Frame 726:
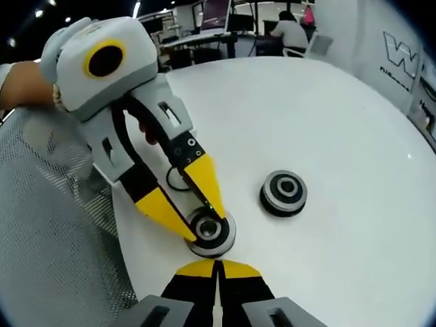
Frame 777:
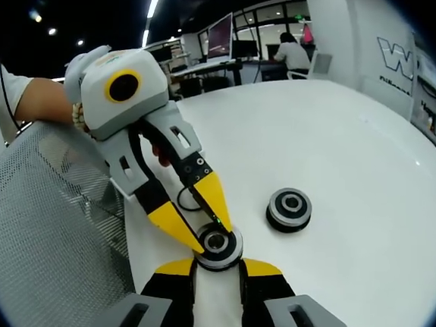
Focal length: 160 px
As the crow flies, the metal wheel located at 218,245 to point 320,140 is 0.242 metres.
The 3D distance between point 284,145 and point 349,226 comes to 0.157 metres.
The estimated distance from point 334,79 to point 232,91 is 1.773 metres.
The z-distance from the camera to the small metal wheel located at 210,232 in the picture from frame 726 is 0.113 metres.
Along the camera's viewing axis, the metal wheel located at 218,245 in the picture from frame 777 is 0.114 metres out.
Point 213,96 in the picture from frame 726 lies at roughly 0.295 metres from the camera.
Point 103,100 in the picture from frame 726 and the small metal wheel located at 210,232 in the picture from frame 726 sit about 0.123 metres from each other.
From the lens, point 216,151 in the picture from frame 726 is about 0.192 metres away.
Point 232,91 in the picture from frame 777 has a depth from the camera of 0.545 metres.
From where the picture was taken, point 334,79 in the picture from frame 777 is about 1.369 metres away.
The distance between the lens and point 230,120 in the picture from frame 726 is 0.236 metres.
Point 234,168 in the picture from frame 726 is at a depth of 0.175 metres.
